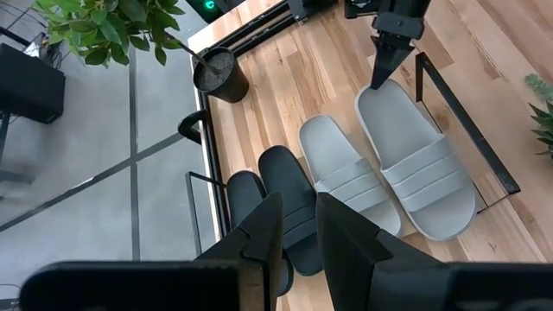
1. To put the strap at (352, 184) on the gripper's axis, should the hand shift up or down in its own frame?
down
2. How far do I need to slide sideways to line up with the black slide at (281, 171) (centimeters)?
left: 0.7
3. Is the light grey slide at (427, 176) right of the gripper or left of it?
right
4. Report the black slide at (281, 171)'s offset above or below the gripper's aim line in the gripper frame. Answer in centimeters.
down: 15.0
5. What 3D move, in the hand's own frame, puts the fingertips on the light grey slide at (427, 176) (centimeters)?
right: 19.8; down: 10.3; forward: 26.3
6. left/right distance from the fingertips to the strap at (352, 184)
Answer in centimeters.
right: 10.4
